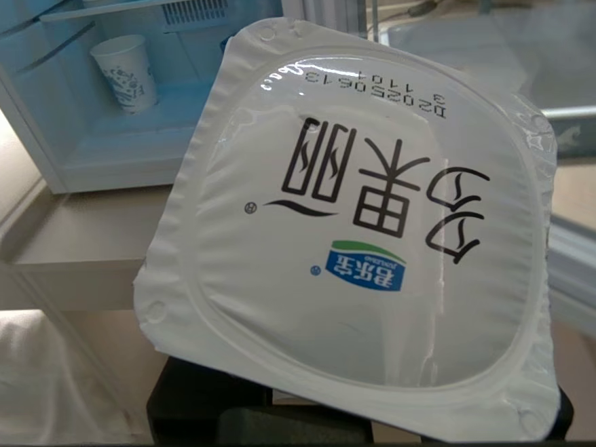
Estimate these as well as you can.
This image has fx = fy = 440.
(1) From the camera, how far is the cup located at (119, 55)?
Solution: Roughly 572 millimetres
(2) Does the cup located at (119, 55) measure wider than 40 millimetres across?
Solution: Yes
